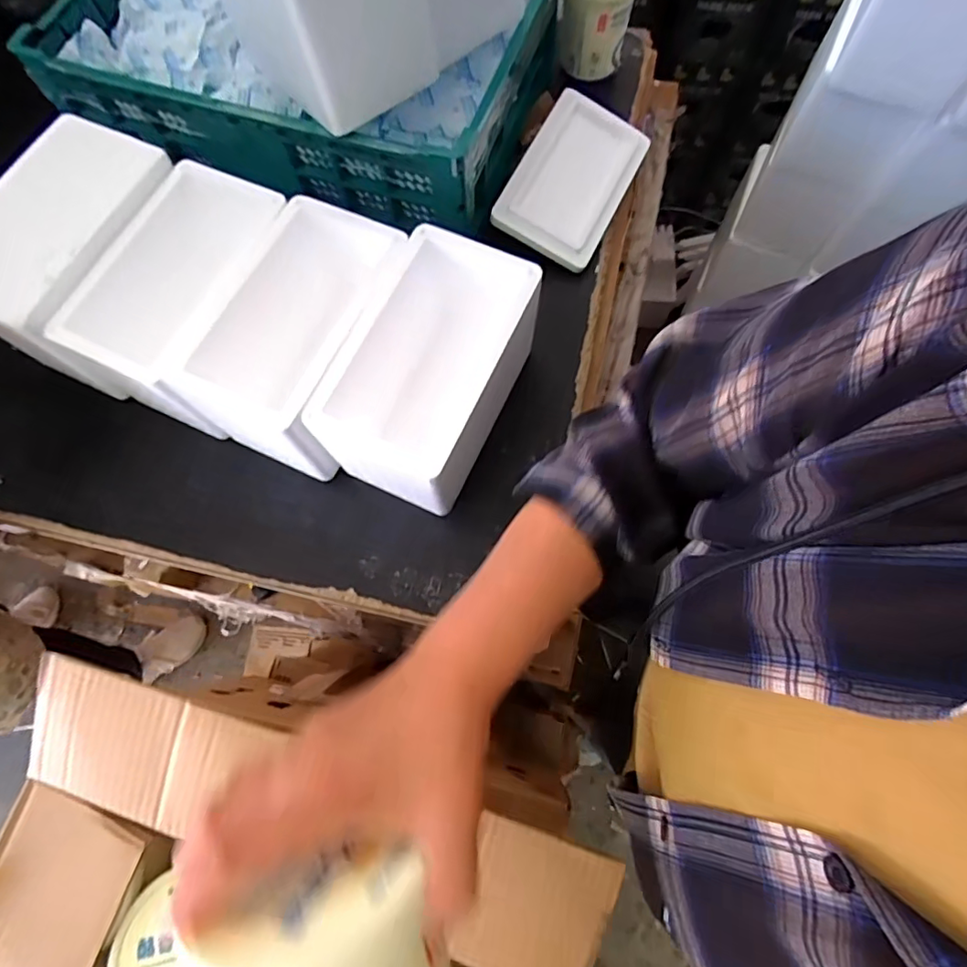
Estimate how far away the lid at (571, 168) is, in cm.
75.5
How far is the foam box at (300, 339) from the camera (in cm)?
62.1
